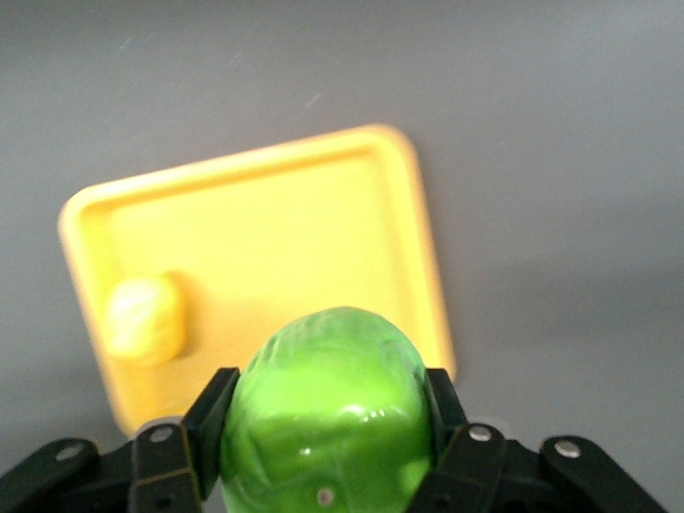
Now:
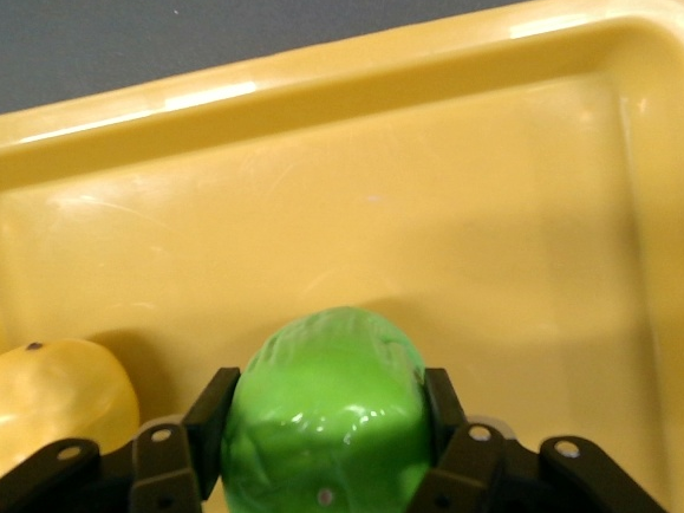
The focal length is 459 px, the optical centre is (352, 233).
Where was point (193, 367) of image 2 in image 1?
[198, 290]
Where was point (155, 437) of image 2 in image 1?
on the gripper
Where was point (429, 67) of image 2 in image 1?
[292, 162]
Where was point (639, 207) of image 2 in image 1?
[392, 219]
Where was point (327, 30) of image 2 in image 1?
[252, 140]
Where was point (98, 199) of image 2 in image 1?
[154, 215]
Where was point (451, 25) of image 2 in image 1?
[298, 146]
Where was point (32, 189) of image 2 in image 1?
[125, 211]
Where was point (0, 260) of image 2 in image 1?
[112, 243]
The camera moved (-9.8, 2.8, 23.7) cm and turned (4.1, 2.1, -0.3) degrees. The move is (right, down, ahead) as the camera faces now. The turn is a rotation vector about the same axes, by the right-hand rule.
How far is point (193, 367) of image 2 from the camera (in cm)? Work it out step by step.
Same point in image 1: (198, 290)
Lens distortion: small
Corrected for the turn = (198, 290) rotated by (-4.1, -2.1, 0.3) degrees = (177, 324)
Shift in y = 324 - 367 = -43 px
Pixels from centre = 324 - 233 = 91 px
Depth = (focal length * move down - pixels from centre * move ahead) / shift = (459 * 2.8 - 91 * 23.7) / (-43) = (1285.2 - 2156.7) / (-43) = -871.5 / (-43) = 20.3 cm
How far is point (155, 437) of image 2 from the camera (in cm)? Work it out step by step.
Same point in image 1: it moves with the camera, so can't triangulate
Depth ~ 11.1 cm
